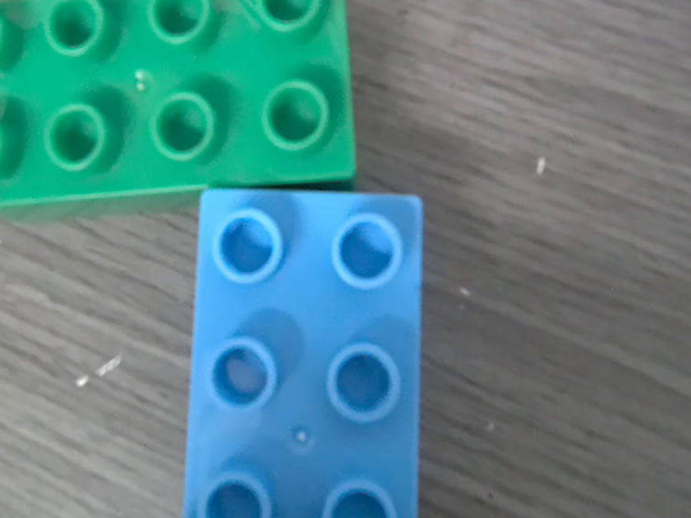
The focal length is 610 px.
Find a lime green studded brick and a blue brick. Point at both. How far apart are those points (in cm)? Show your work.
Lime green studded brick: pixel (140, 92), depth ≈ 9.3 cm
Blue brick: pixel (303, 436), depth ≈ 7.9 cm
Offset in the image plane ≈ 5.0 cm
Depth offset = 9.3 - 7.9 = 1.4 cm
Straight-line distance = sqrt(offset in the image plane^2 + depth offset^2) = sqrt(5.0^2 + 1.4^2) = 5.2 cm
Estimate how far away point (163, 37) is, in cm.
9.0
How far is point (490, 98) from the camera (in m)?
0.105
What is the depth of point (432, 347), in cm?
10.2
